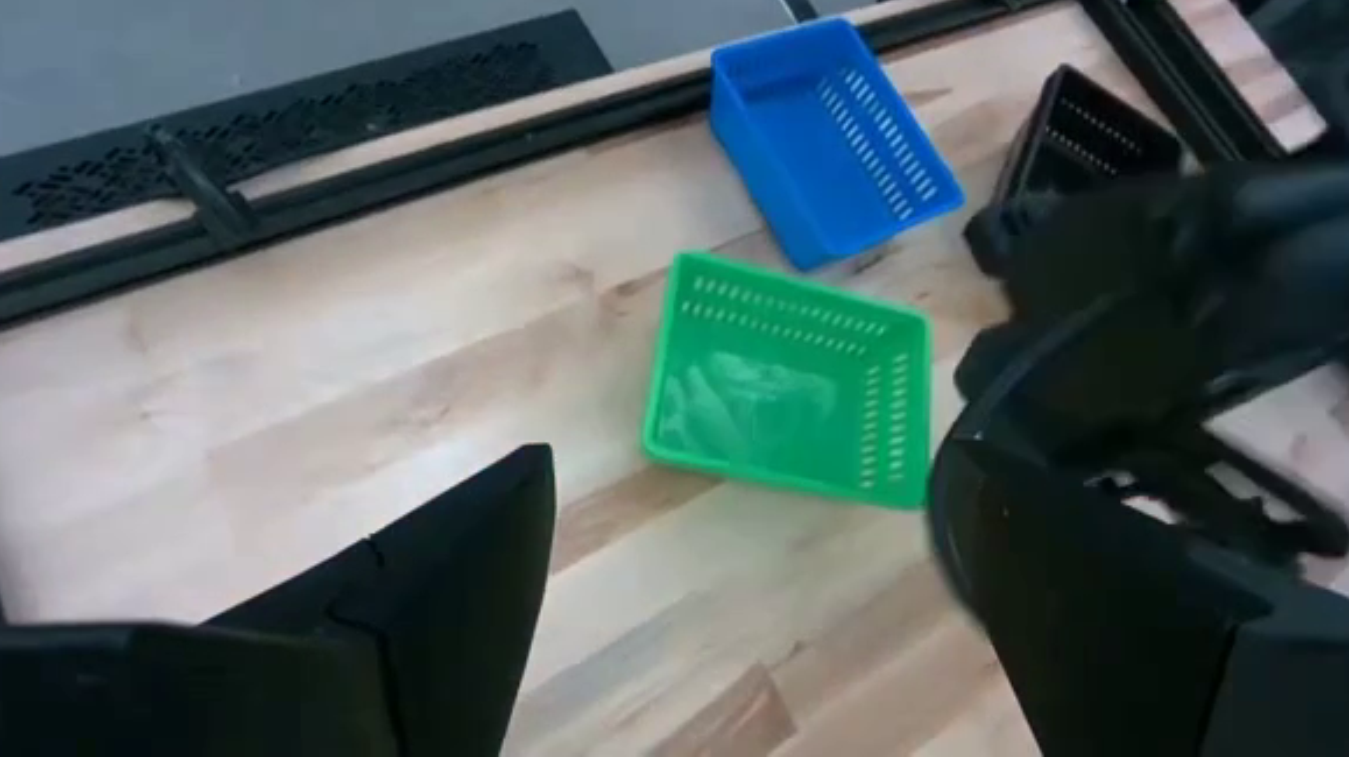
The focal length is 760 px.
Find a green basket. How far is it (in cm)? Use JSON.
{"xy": [790, 404], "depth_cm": 45.7}
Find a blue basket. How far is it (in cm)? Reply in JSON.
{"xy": [846, 175], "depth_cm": 53.3}
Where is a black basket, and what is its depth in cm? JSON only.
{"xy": [1084, 143], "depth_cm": 58.4}
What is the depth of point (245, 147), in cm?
70.3
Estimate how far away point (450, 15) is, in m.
1.532
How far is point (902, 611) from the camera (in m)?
0.435
